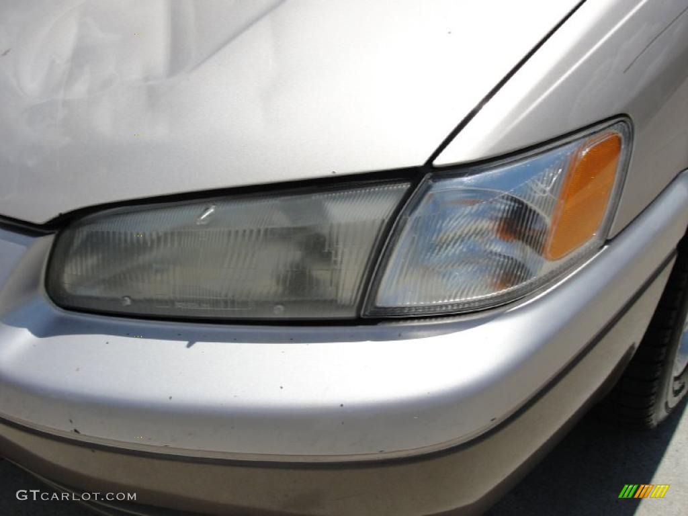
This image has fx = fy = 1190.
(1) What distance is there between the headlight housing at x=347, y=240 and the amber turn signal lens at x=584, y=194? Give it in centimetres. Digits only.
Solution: 28
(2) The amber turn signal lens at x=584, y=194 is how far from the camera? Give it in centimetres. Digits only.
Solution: 134
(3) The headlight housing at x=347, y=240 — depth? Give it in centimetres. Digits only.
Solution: 130
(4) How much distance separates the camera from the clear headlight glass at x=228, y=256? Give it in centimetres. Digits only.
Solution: 133
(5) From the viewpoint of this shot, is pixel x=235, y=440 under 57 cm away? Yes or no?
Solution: no
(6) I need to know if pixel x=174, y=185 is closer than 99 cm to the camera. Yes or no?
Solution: no
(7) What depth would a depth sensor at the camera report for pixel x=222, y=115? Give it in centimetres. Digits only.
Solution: 136
